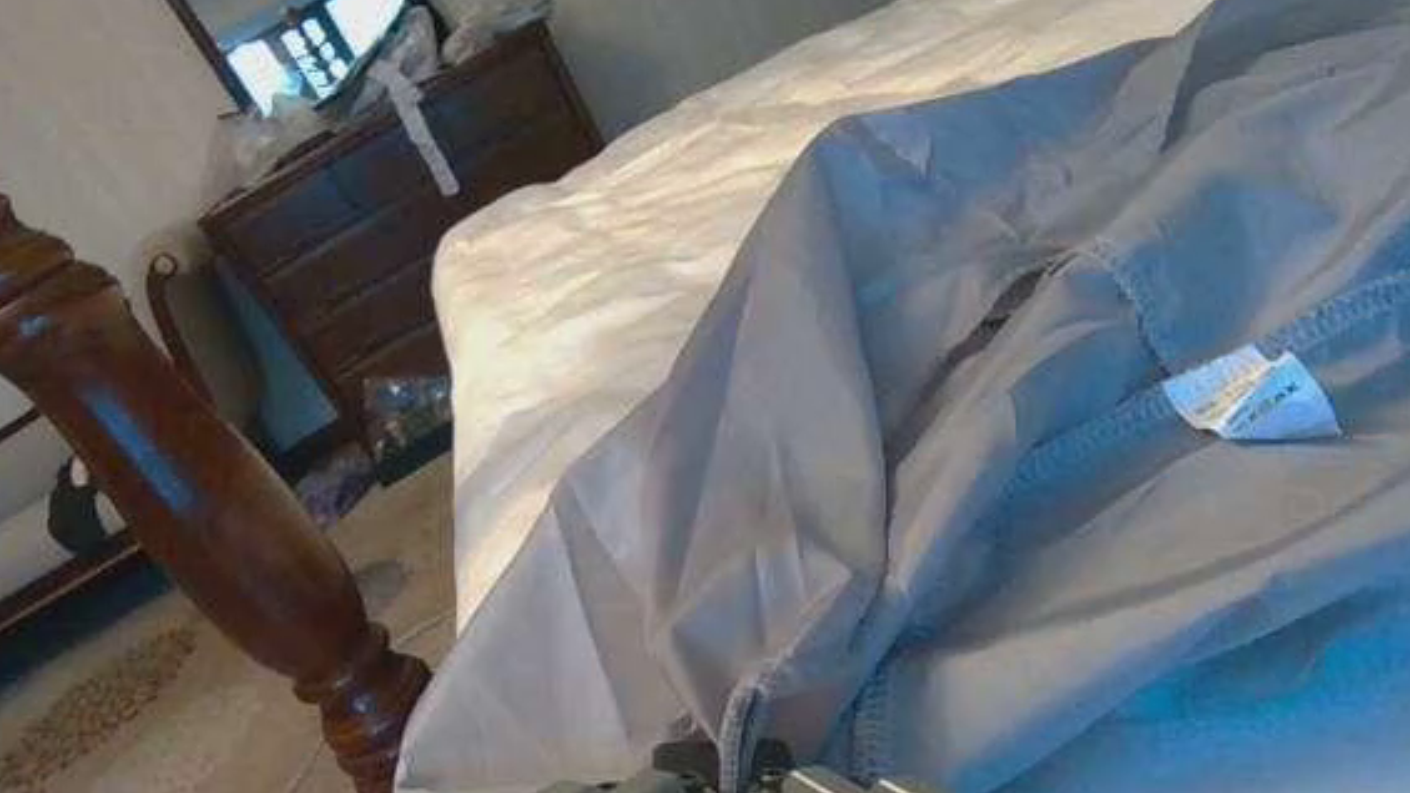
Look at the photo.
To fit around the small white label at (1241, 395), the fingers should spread 0.9 inches.
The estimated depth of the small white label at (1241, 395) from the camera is 9.6 inches.
